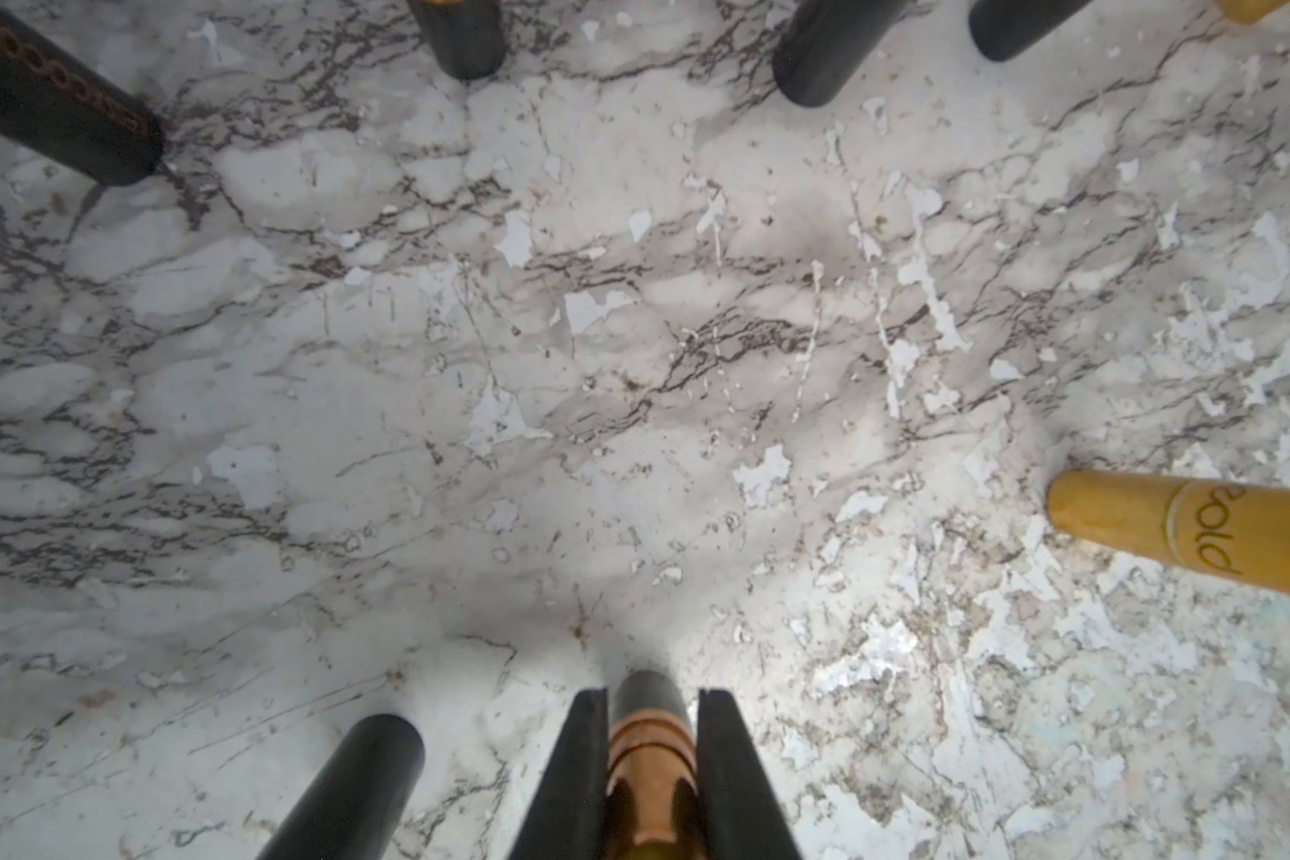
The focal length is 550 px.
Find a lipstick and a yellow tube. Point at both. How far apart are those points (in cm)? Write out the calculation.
Lipstick: pixel (446, 6), depth ≈ 11.0 cm
Yellow tube: pixel (1123, 509), depth ≈ 13.0 cm
Offset in the image plane ≈ 18.1 cm
Depth offset = 13.0 − 11.0 = 2.0 cm
Distance = √(offset in the image plane² + depth offset²) = √(18.1² + 2.0²) = 18.2 cm
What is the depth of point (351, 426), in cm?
13.3
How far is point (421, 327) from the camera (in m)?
0.134
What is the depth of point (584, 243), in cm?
13.8
